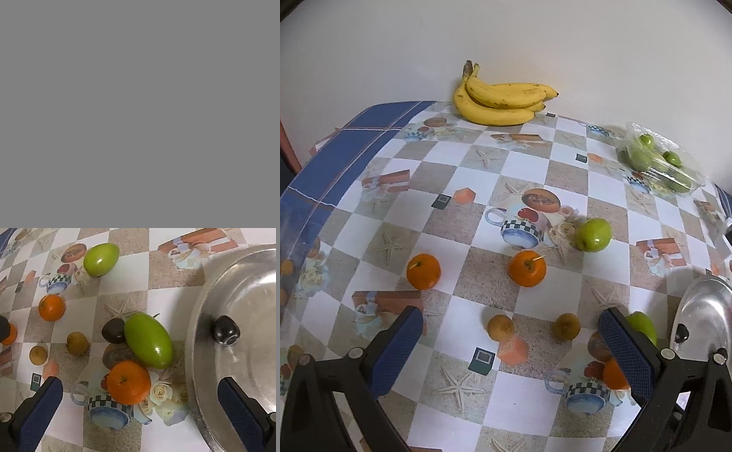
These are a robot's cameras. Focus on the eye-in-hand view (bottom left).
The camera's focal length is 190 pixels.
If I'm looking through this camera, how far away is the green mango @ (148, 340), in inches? Somewhere near 6.2 inches.
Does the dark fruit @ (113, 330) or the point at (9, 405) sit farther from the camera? The point at (9, 405) is further away.
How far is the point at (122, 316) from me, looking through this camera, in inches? Close to 8.2 inches.
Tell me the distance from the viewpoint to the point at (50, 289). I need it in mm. That's 262 millimeters.
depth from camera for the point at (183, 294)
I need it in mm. That's 192 millimeters.
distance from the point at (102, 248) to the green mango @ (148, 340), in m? Around 0.136 meters.
